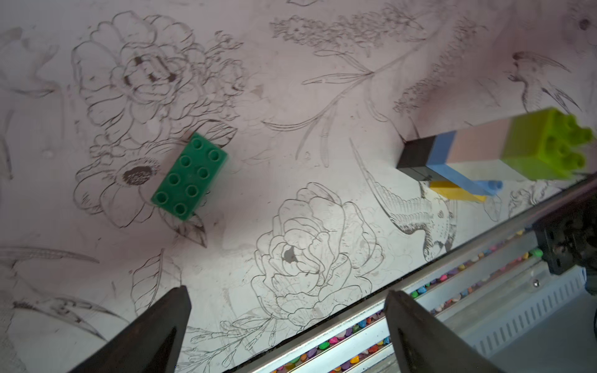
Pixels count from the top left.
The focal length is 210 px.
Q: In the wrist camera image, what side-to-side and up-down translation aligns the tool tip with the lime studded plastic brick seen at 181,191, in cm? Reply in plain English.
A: The planar move that aligns the end effector with the lime studded plastic brick seen at 181,191 is 8.6 cm left and 0.8 cm up.
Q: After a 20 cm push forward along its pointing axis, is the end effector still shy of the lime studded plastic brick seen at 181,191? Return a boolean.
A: False
